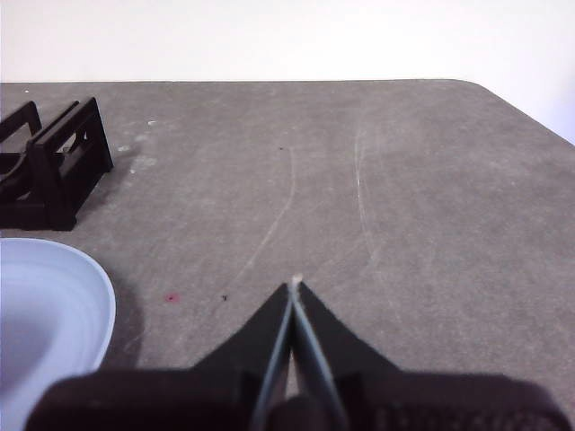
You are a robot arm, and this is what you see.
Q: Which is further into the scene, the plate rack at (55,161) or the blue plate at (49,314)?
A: The plate rack.
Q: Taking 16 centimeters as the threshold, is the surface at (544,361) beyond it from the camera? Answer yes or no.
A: Yes.
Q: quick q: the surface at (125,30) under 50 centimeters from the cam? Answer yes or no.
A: No.
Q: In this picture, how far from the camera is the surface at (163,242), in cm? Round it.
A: 34 centimeters.
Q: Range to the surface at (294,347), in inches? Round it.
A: 5 inches.
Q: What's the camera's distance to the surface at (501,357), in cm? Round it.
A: 25 centimeters.
